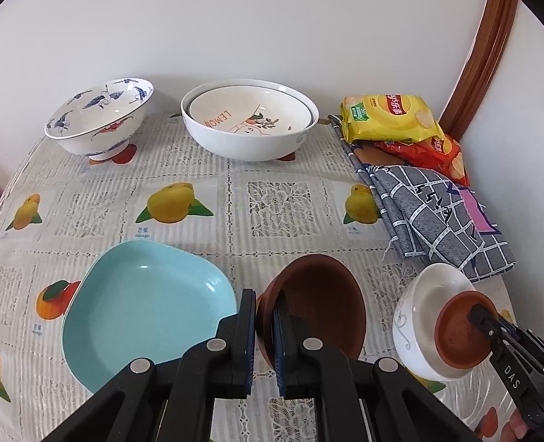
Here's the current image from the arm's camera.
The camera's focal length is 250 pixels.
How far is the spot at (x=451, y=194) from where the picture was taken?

0.314 m

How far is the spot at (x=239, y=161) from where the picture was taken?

0.335 m

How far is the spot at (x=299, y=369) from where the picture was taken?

0.068 m

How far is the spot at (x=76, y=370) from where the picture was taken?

0.120 m

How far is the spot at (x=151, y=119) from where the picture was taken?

0.382 m

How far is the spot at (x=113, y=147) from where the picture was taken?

0.279 m

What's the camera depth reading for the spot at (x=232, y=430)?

0.144 m

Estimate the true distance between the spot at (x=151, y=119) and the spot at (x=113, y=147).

0.132 m

